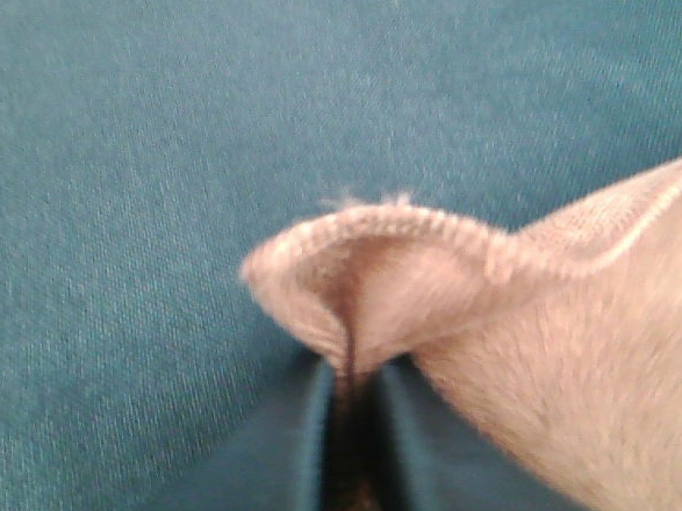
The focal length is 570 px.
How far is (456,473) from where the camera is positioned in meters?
0.07

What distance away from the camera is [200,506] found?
0.06 m

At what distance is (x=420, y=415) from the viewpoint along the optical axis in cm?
9.1

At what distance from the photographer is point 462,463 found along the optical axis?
7.8 cm

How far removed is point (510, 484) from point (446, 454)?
0.040ft

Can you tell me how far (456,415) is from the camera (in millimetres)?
86

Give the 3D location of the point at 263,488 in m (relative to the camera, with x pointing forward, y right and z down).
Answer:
(0.069, -0.009, 0.027)

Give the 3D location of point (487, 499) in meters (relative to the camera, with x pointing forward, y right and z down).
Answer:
(0.070, 0.017, 0.029)

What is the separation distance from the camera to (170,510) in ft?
0.20

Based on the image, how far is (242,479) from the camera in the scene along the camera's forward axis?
0.07 m

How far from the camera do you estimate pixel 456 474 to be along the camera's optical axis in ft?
0.24

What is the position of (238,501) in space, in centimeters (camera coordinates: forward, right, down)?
(6.9, -1.2, 2.8)

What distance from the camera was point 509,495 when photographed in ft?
0.21
